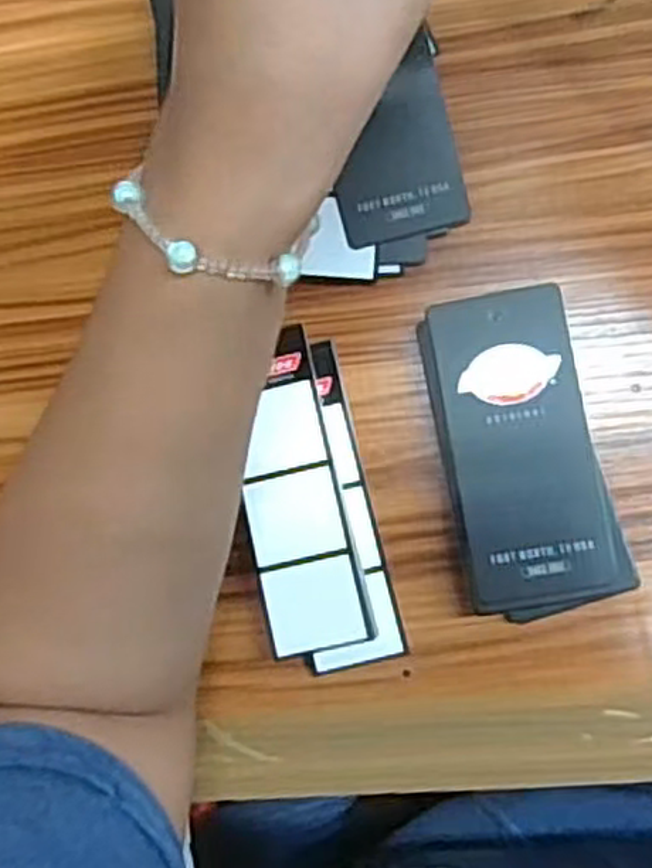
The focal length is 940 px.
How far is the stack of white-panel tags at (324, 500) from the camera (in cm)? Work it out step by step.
Edge pixels: (286, 329), (368, 664)
True size ≈ 13.1 cm
Size in the image = √((368 − 286)² + (664 − 329)²) = 345 px
Depth = focal length × true size / size in the image = 940 × 13.1 / 345 = 35.7 cm
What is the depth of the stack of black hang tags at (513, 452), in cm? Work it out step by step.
Edge pixels: (476, 295), (562, 613)
True size ≈ 12.2 cm
Size in the image = √((562 − 476)² + (613 − 295)²) = 329 px
Depth = focal length × true size / size in the image = 940 × 12.2 / 329 = 34.9 cm
